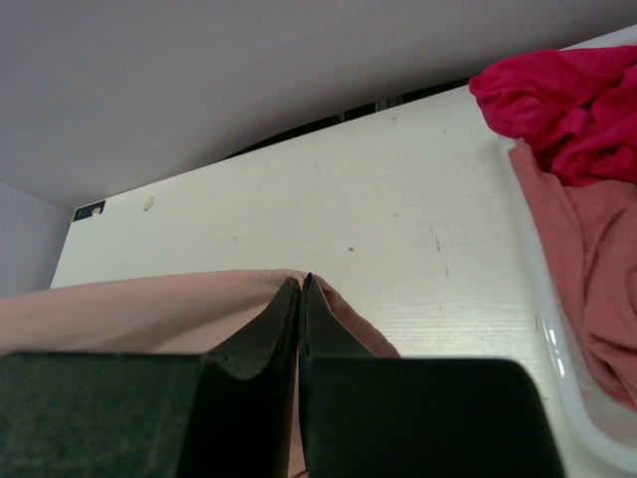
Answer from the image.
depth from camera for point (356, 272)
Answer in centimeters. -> It's roughly 49.9 cm from the lens.
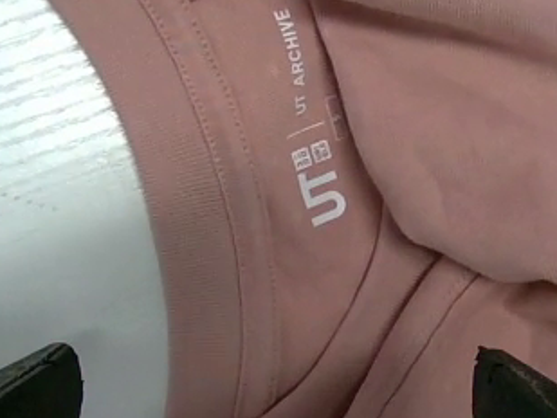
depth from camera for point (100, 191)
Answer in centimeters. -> It's roughly 17.4 cm from the lens.
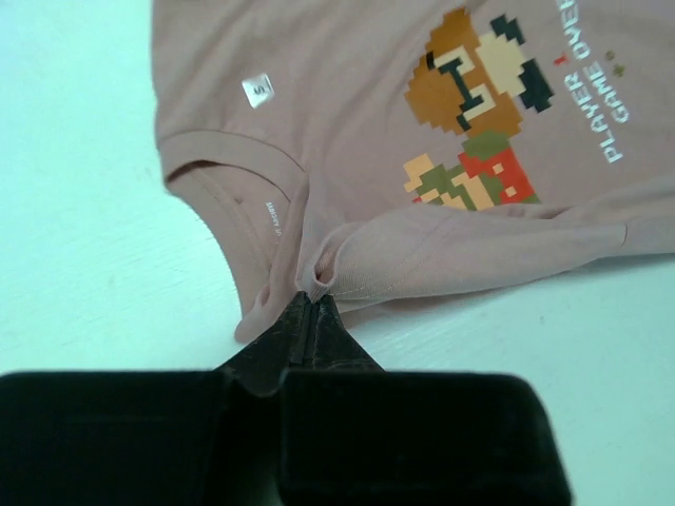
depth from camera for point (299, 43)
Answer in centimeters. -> It's roughly 30.8 cm from the lens.
